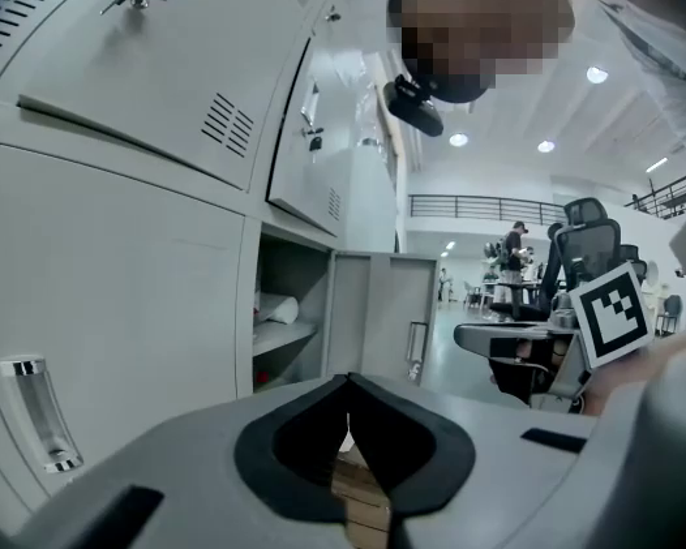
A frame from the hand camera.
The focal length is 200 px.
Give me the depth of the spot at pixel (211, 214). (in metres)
0.190 metres
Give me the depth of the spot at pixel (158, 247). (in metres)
0.140 metres
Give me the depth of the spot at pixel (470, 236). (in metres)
5.439 metres
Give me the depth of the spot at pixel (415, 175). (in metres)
5.877 metres
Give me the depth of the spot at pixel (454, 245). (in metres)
5.644 metres
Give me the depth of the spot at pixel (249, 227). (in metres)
0.243 metres
